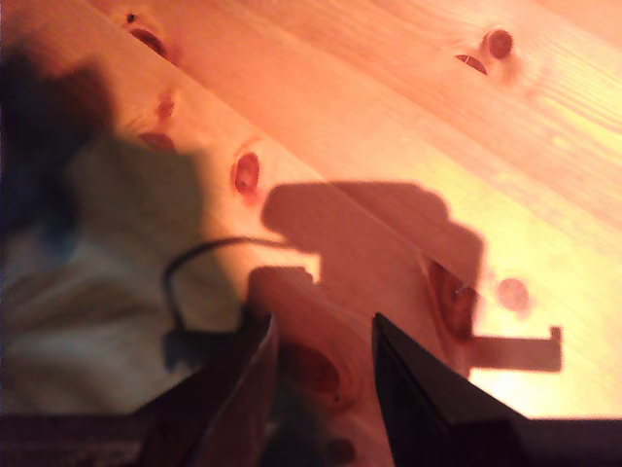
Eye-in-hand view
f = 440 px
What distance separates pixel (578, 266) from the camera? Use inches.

8.2 inches

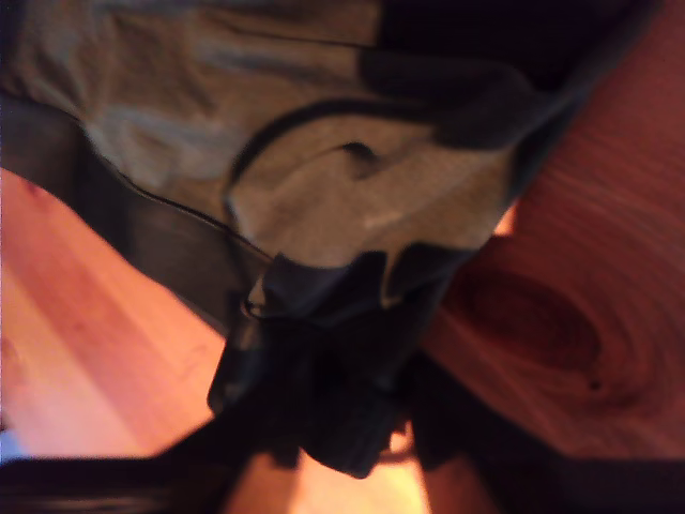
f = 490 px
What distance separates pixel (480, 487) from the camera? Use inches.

3.0 inches

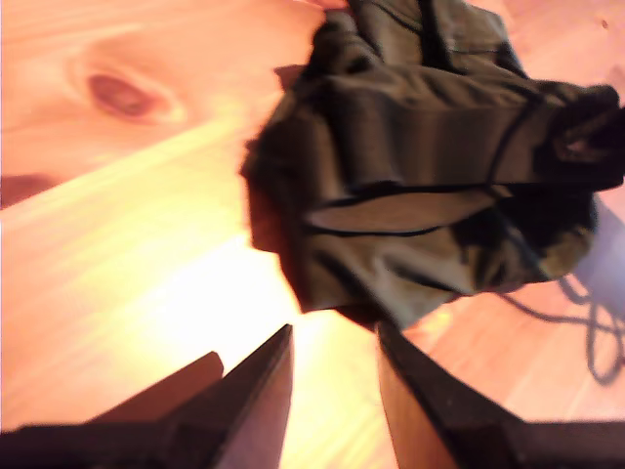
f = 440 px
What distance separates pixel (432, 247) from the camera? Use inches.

7.8 inches

